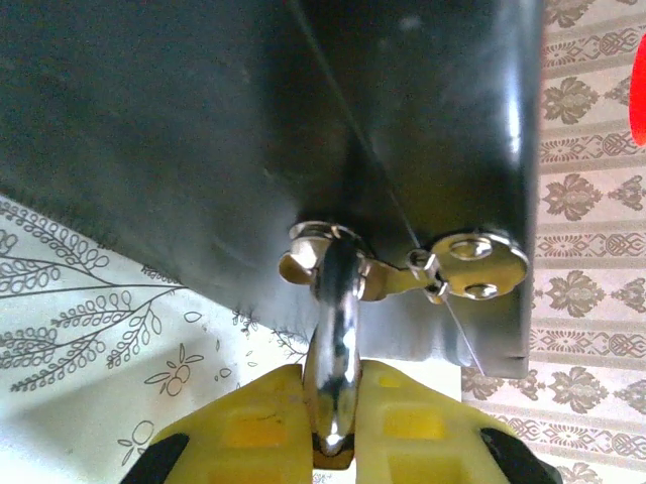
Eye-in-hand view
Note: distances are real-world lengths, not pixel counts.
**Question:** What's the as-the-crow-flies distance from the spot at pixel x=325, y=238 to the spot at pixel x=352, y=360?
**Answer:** 0.8in

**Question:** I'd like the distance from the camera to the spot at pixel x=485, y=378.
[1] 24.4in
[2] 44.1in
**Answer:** 1

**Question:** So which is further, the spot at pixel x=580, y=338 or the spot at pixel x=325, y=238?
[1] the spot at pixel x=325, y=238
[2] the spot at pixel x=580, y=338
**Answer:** 2

